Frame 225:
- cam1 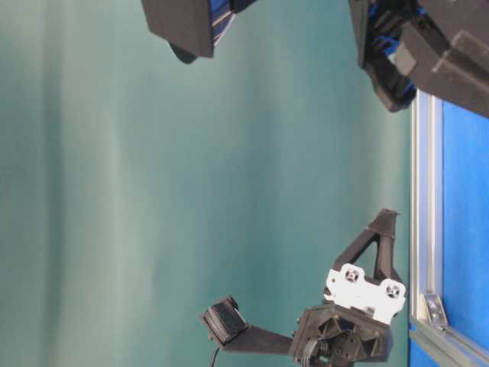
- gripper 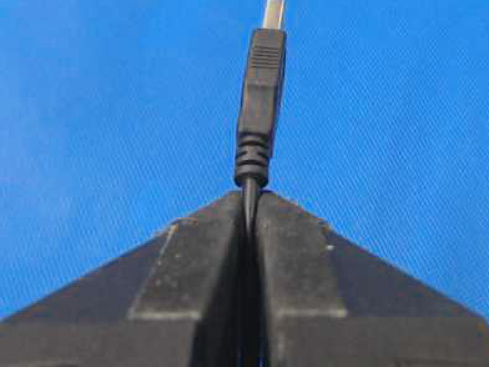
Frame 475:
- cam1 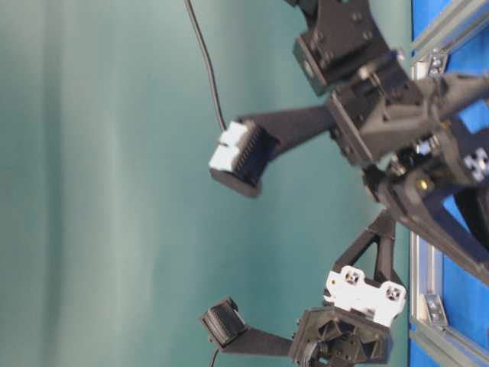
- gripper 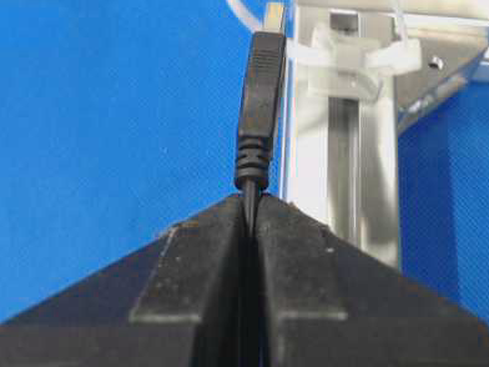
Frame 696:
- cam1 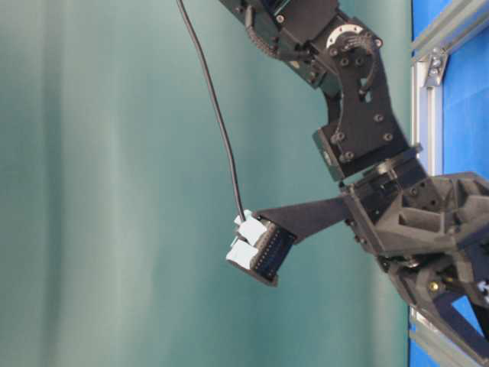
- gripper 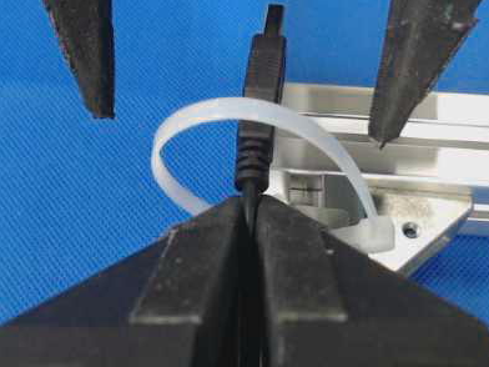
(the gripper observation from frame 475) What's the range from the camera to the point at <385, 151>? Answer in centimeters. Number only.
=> 21.2
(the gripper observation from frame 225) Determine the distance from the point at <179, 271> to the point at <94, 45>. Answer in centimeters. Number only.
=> 20.2
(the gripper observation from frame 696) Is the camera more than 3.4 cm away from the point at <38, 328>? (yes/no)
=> yes
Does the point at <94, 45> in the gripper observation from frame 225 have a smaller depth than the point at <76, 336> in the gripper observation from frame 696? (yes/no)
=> no
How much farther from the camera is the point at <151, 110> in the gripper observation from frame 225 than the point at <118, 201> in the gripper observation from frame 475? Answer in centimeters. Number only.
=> 3.6
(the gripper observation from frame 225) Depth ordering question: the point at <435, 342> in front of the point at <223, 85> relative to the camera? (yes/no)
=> yes
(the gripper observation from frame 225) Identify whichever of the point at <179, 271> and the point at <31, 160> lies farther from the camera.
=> point at <31, 160>
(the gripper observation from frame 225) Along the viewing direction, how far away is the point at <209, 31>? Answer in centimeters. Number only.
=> 29.0
